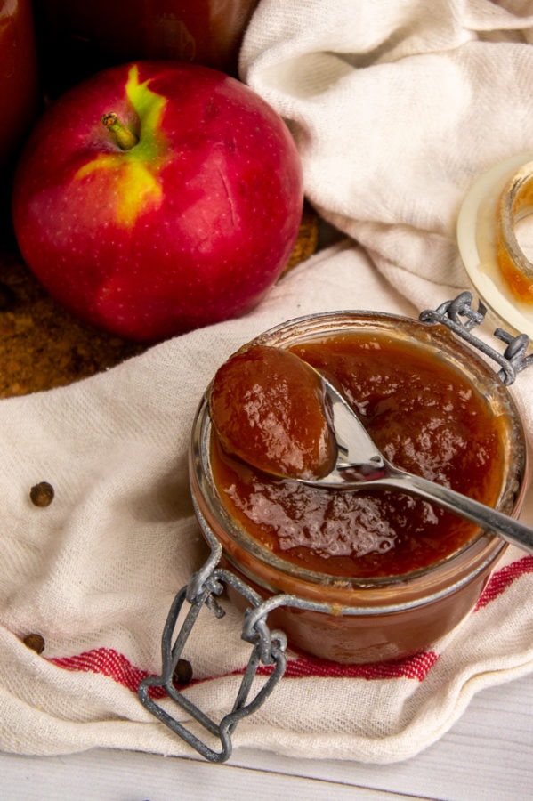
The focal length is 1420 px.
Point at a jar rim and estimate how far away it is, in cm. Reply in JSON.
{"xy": [398, 331], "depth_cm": 35.5}
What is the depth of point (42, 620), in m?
0.366
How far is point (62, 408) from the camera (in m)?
0.391
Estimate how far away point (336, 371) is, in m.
0.347
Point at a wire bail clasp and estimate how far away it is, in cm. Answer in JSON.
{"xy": [172, 652], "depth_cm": 33.1}
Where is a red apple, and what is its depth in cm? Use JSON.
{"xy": [159, 198], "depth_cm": 37.9}
